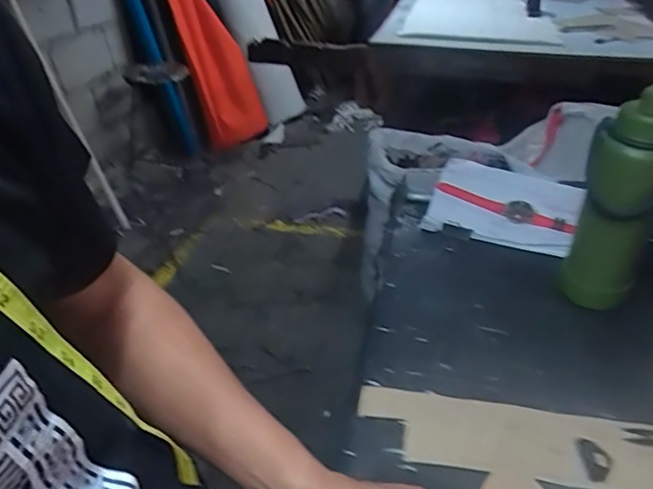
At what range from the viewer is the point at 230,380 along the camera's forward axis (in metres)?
0.428

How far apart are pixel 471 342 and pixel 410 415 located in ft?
0.499

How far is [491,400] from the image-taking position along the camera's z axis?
0.576 m

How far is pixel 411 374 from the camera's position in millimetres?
602

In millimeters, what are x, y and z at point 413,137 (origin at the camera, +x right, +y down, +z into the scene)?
(215, -263, 1266)

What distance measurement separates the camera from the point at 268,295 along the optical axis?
234.8 centimetres

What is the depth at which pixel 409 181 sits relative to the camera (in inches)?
40.69

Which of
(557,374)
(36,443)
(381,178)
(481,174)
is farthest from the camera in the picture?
(381,178)

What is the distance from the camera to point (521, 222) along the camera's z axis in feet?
2.844

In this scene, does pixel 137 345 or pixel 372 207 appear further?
pixel 372 207

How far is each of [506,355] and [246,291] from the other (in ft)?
6.133

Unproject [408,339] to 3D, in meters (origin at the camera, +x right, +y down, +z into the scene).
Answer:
(0.107, 0.124, 0.670)

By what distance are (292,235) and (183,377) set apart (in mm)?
2165

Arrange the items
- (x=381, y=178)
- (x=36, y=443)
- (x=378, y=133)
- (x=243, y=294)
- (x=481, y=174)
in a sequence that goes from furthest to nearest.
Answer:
(x=243, y=294)
(x=378, y=133)
(x=381, y=178)
(x=481, y=174)
(x=36, y=443)

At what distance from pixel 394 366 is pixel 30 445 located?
0.449 meters

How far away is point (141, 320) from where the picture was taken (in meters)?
0.409

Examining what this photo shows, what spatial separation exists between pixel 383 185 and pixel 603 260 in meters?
0.586

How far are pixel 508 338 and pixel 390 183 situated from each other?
54.1 centimetres

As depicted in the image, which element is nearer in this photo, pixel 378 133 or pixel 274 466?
pixel 274 466

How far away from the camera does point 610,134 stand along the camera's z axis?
589 mm

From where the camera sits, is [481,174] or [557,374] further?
[481,174]

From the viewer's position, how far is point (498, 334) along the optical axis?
67.1 cm

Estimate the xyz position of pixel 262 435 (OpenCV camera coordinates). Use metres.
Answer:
(-0.049, 0.149, 0.408)
